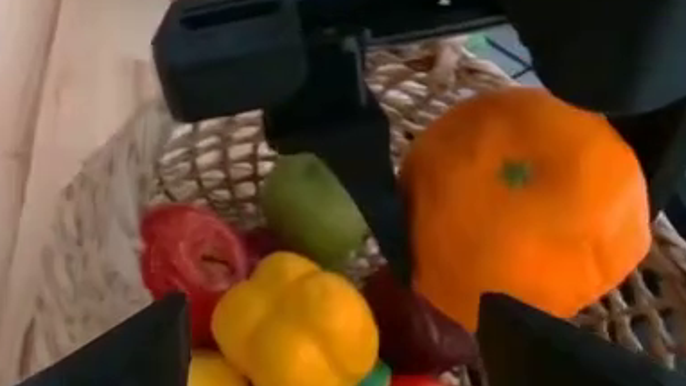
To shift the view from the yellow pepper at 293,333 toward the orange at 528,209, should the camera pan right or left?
right
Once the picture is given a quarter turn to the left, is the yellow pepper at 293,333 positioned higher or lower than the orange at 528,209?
lower
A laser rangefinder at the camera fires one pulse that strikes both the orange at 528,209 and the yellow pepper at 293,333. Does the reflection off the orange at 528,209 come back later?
no
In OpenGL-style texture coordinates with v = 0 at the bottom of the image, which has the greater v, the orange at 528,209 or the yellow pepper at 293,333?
the orange
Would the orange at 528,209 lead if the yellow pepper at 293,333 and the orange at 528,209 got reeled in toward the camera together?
yes
